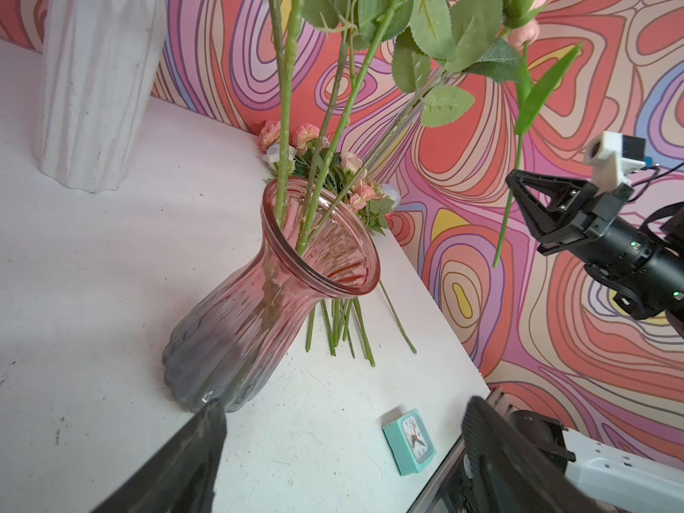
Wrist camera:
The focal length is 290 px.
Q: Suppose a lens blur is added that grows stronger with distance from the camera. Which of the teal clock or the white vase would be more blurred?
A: The teal clock
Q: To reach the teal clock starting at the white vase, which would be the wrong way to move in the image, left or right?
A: Left
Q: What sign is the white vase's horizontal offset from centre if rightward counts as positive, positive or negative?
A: Negative
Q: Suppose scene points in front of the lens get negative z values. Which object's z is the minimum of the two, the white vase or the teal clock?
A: The teal clock
